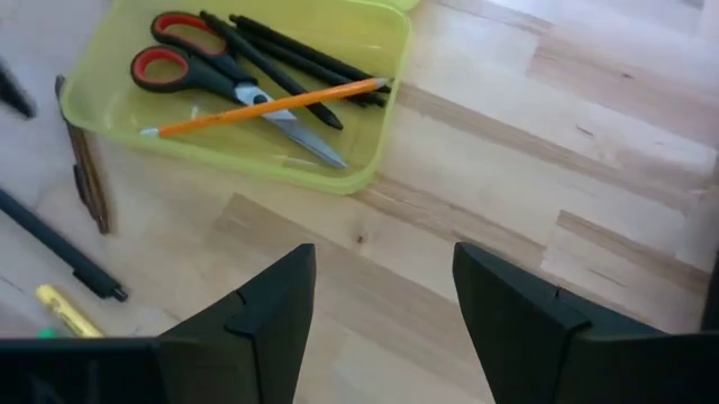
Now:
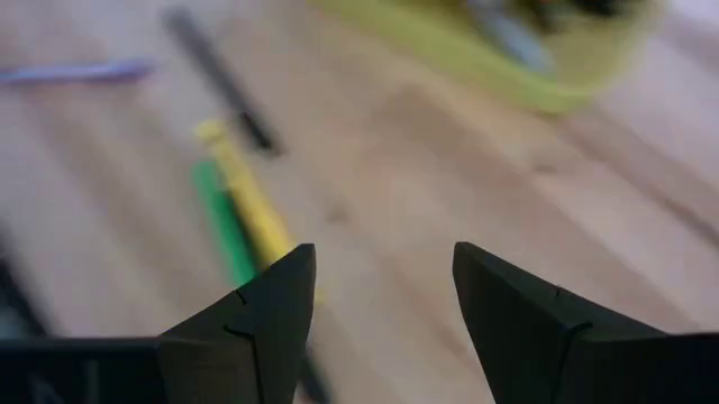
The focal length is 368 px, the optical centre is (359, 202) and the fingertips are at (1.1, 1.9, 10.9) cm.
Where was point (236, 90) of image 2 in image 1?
[68, 248]
